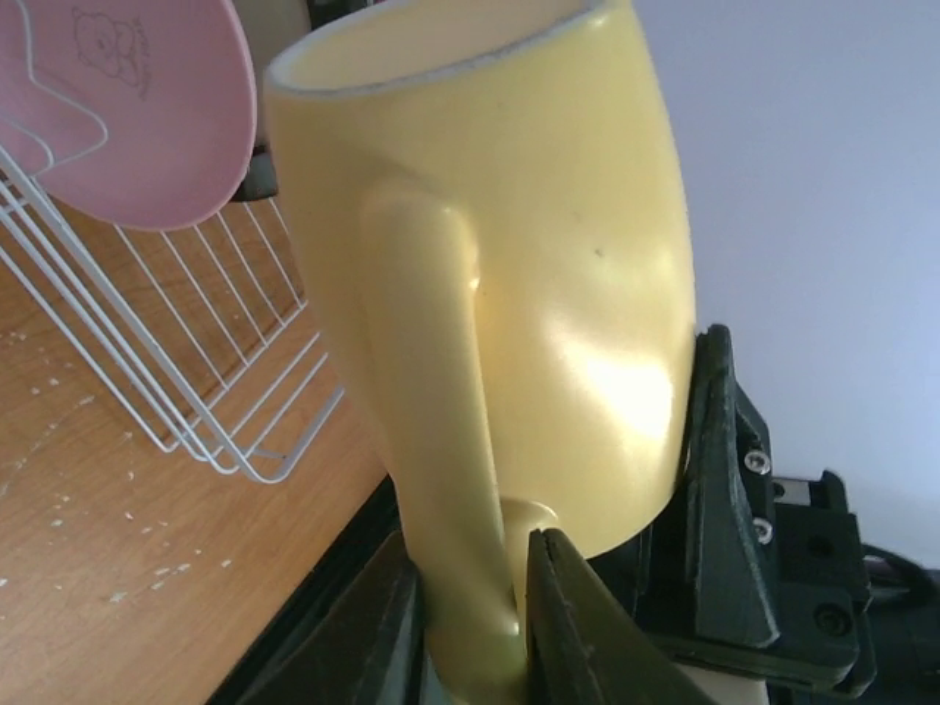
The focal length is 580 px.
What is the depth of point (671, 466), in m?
0.119
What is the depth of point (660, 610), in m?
0.143
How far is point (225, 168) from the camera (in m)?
0.328
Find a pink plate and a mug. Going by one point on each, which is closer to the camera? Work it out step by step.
Pink plate: pixel (157, 66), depth ≈ 31.3 cm
Mug: pixel (475, 150), depth ≈ 7.3 cm
Comparison: 7.3 < 31.3
Answer: mug
